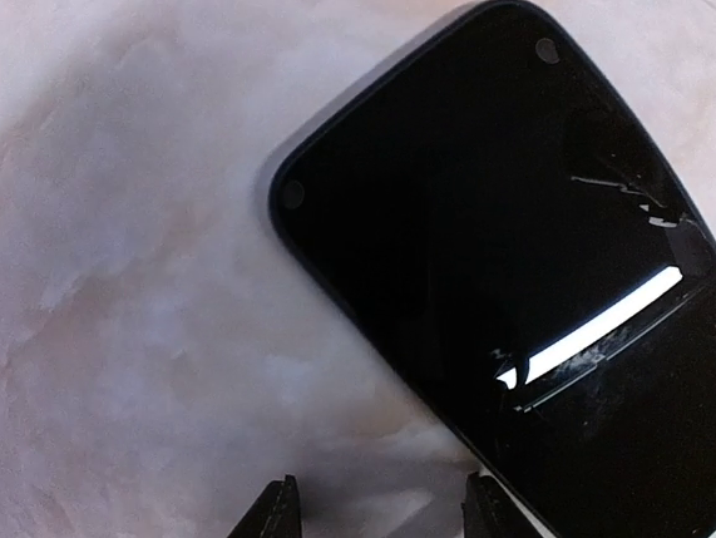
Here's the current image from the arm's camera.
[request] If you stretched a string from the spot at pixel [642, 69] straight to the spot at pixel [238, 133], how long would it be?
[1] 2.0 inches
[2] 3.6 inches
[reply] 2
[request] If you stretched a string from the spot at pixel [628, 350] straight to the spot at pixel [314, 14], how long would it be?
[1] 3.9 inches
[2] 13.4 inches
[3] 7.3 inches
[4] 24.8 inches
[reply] 1
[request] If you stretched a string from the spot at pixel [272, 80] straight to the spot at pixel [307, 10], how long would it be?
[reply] 0.7 inches.
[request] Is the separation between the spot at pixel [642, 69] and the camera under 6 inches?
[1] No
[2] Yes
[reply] 2
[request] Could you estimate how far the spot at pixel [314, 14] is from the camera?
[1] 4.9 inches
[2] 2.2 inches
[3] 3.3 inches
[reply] 3
